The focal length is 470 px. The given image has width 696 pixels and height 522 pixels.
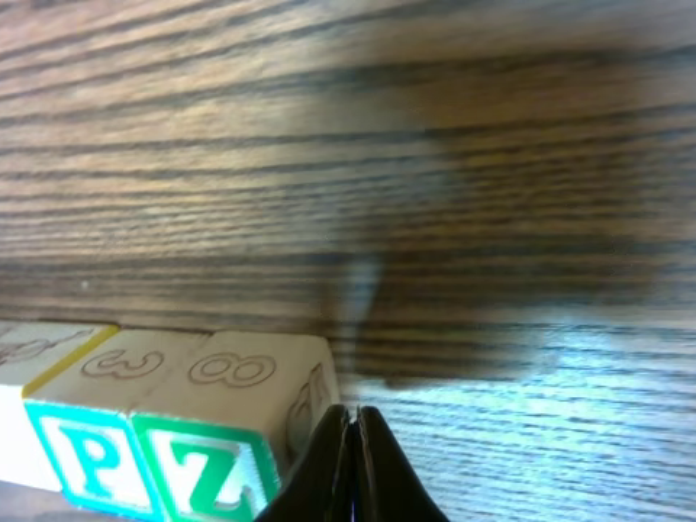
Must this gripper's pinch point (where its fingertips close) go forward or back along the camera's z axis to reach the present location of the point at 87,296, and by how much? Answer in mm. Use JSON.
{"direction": "forward", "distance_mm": 30}

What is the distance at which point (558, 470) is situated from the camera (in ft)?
0.326

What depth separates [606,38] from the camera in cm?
6.8

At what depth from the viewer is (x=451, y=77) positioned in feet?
0.250

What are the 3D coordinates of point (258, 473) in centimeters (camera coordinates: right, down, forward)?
(-1.6, 3.8, 8.4)

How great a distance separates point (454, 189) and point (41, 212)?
103mm

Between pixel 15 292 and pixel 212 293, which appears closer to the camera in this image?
pixel 212 293

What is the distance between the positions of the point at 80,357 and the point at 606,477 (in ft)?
0.397

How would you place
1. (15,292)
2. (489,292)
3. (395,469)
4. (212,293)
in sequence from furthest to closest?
(15,292) > (212,293) > (489,292) > (395,469)

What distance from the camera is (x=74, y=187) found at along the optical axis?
11.1 cm

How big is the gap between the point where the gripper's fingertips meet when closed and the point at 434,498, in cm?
3.6

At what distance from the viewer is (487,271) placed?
0.087 m

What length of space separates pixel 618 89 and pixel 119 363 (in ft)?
0.365

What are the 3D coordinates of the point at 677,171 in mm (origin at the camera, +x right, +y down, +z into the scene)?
(51, -14, 71)

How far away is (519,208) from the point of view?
8.1 centimetres

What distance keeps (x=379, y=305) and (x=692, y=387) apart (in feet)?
0.193

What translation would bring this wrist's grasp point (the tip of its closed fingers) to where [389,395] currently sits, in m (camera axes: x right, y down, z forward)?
(0.009, -0.004, 0.011)

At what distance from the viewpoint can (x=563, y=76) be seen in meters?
0.071

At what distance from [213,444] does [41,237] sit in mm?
77

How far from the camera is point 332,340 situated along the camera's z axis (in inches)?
4.12

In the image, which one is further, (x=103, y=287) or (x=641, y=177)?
(x=103, y=287)

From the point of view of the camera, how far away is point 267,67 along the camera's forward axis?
0.280 feet

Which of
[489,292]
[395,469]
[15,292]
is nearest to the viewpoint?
[395,469]

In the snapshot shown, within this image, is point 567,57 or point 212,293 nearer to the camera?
point 567,57

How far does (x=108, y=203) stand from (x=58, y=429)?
50 millimetres

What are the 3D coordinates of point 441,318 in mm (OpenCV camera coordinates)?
(19, 11, 94)

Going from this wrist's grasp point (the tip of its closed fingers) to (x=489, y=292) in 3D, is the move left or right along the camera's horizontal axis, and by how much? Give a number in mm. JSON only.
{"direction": "right", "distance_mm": 26}
